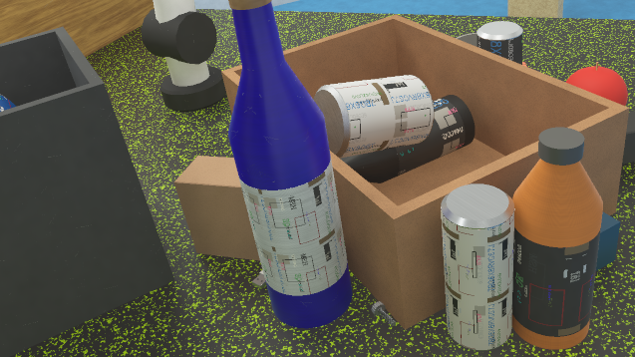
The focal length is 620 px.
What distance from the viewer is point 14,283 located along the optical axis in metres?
0.554

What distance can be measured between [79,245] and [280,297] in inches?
7.44

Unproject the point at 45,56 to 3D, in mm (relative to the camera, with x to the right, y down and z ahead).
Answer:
(-289, -130, 665)

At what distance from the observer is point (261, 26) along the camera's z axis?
426 millimetres

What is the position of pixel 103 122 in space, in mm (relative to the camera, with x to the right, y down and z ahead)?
(-181, -48, 530)

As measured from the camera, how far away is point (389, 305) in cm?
54.7

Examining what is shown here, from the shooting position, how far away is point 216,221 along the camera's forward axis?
2.059 ft

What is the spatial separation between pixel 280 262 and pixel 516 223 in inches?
7.54

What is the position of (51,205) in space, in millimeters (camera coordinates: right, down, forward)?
(-227, 23, 540)

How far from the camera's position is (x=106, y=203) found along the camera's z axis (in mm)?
564

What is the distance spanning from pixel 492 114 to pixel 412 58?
16.2 cm

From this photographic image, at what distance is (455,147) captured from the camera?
2.370 ft

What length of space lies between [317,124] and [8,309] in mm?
328

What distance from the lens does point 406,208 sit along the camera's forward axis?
18.81 inches

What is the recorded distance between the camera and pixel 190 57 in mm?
919

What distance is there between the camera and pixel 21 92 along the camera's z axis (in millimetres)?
669
